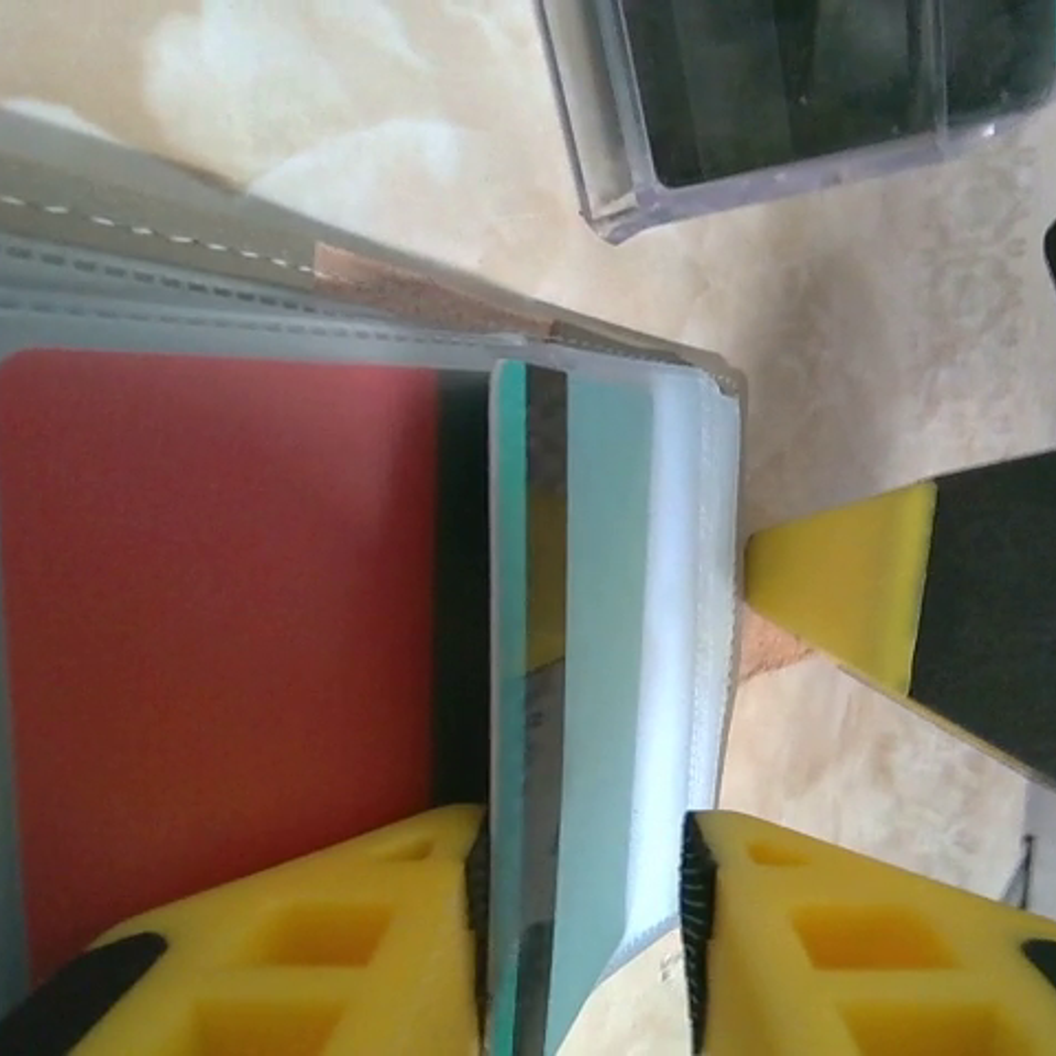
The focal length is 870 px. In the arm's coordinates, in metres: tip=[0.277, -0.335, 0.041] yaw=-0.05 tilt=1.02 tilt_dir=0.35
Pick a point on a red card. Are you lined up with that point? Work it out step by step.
Red card: at (216, 522)
Where the gripper would land if it went straight down: (539, 834)
Offset right in the picture ≈ -0.031 m
Offset up in the picture ≈ 0.038 m
Picture right, in the arm's axes = (cos(yaw), sin(yaw)) = (cos(-0.05), sin(-0.05)) = (0.999, -0.050)
Picture up, in the arm's axes = (-sin(yaw), cos(yaw)) = (0.050, 0.999)
Move = offset right × picture right + offset up × picture up = -0.031 × (0.999, -0.050) + 0.038 × (0.050, 0.999) = (-0.029, 0.040) m
Target = tip + move = (0.277, -0.335) + (-0.029, 0.040) = (0.248, -0.295) m
Distance to move = √((-0.029)² + 0.040²) = 0.049 m
Lined up (within 0.02 m)? 0.049 ≥ 0.02, so no
